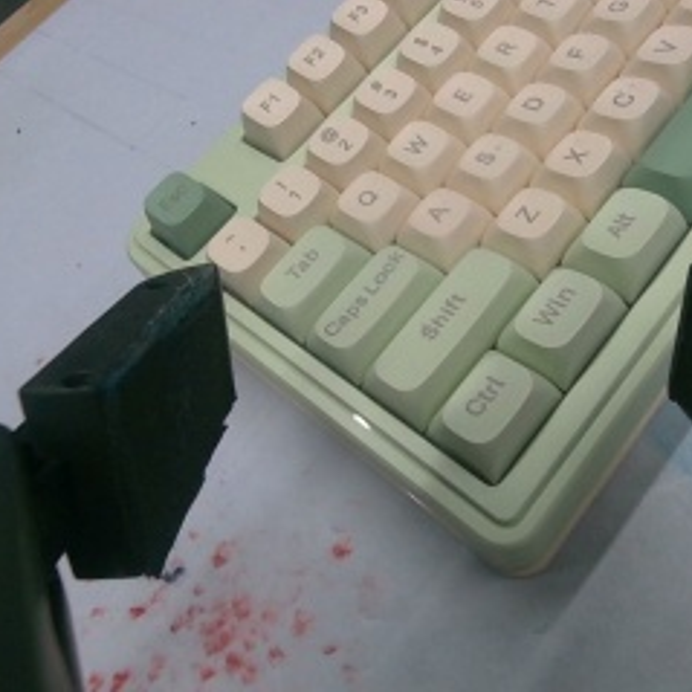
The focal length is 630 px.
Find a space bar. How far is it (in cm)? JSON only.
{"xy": [687, 163], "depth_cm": 13.4}
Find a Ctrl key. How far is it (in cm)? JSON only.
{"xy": [493, 412], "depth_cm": 11.9}
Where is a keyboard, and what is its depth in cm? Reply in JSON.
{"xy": [456, 207], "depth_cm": 14.5}
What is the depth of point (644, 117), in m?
0.14
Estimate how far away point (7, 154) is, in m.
0.28
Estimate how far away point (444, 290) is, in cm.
13.6
